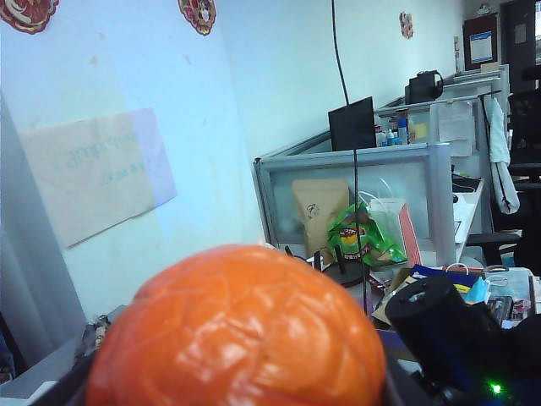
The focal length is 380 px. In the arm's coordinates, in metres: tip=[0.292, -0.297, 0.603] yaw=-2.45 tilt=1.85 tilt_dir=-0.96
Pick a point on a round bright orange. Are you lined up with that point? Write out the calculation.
Round bright orange: pixel (240, 334)
Spot straight below the gripper: (240, 357)
Gap right in the picture ≈ 0.006 m
Gap up in the picture ≈ -0.016 m (as if seen from straight overhead; perspective puts the point's pixel above the landing spot)
Picture right, in the arm's axes = (cos(yaw), sin(yaw)) = (cos(-2.45), sin(-2.45)) = (-0.770, -0.638)
Picture up, in the arm's axes = (-sin(yaw), cos(yaw)) = (0.638, -0.770)
Move = gap right · picture right + gap up · picture up = 0.006 · (-0.770, -0.638) + (-0.016) · (0.638, -0.770) = (-0.015, 0.008) m
Goal = tip + move = (0.292, -0.297) + (-0.015, 0.008) = (0.277, -0.289) m
Length of the move = √((-0.015)² + 0.008²) = 0.017 m
Lined up (within 0.02 m)? 0.017 < 0.02, so yes
